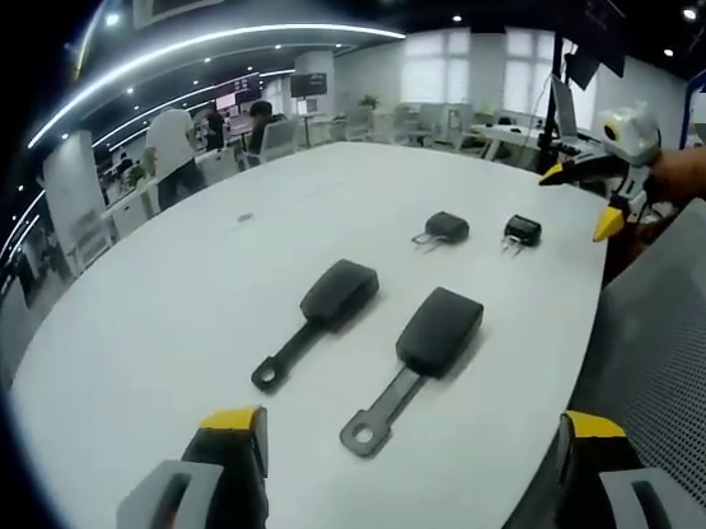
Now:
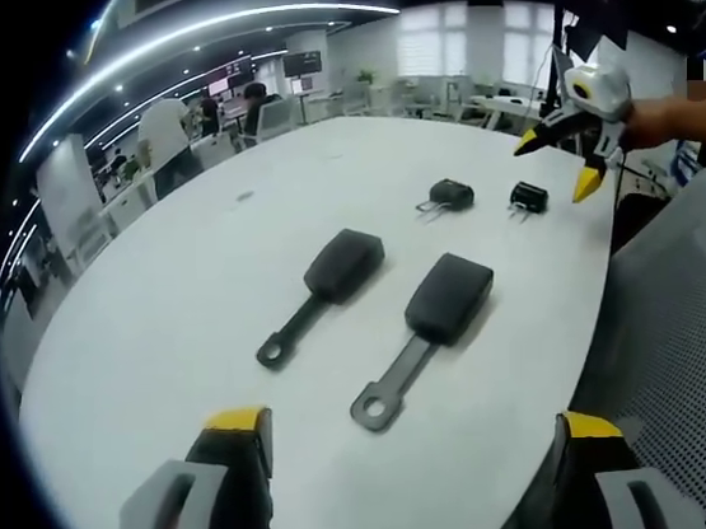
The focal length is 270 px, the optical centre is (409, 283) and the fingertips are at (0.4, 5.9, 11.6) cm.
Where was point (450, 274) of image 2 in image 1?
[441, 308]
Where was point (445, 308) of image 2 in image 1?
[434, 342]
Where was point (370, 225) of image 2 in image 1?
[366, 255]
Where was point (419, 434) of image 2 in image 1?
[406, 460]
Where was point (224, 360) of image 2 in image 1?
[219, 379]
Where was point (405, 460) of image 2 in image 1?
[392, 485]
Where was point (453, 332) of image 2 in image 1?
[442, 365]
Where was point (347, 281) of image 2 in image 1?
[342, 311]
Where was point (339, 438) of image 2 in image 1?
[329, 460]
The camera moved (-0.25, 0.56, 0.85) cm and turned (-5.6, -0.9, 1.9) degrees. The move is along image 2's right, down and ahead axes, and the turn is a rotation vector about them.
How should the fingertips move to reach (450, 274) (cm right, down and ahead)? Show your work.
Match in image 1: (441, 308)
Lens distortion: small
Without the rotation = (441, 308) rotated by (5.6, 0.9, -1.9) degrees = (446, 280)
Disparity in y = 280 - 274 = 6 px, too small to triangulate
Depth ~ 22.3 cm
Right of the camera = (x - centre x) * depth / focal length = (450 - 409) * 22.3 / 270 = 3.4 cm
Down from the camera = (y - centre y) * depth / focal length = (274 - 283) * 22.3 / 270 = -0.7 cm
Offset = (right, down, depth) - fingertips = (3.4, -0.7, 22.3) - (0.4, 5.9, 11.6) = (3.0, -6.6, 10.7) cm
Would closing now pinch that exact spot? no
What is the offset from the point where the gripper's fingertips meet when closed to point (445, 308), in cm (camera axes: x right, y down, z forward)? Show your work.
Match in image 1: (434, 342)
Lens distortion: small
Without the rotation = (434, 342) rotated by (5.6, 0.9, -1.9) degrees = (439, 314)
Disparity in x = 439 - 445 = -6 px, too small to triangulate
Depth ~ 20.4 cm
Right of the camera = (x - centre x) * depth / focal length = (445 - 409) * 20.4 / 270 = 2.7 cm
Down from the camera = (y - centre y) * depth / focal length = (308 - 283) * 20.4 / 270 = 1.9 cm
Offset = (right, down, depth) - fingertips = (2.7, 1.9, 20.4) - (0.4, 5.9, 11.6) = (2.3, -4.0, 8.8) cm
Would closing now pinch that exact spot? no
